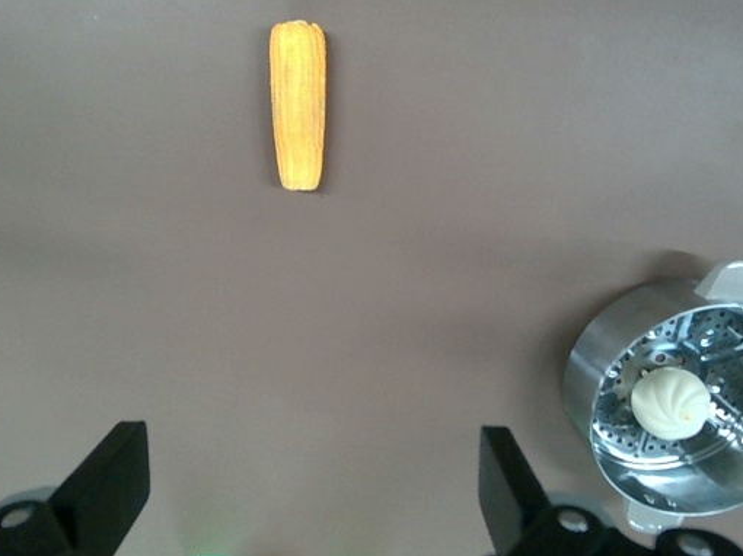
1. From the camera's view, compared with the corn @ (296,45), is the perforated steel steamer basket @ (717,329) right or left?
Right
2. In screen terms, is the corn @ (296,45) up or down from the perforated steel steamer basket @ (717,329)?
Up
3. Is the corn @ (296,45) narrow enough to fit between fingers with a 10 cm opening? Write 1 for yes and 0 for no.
1
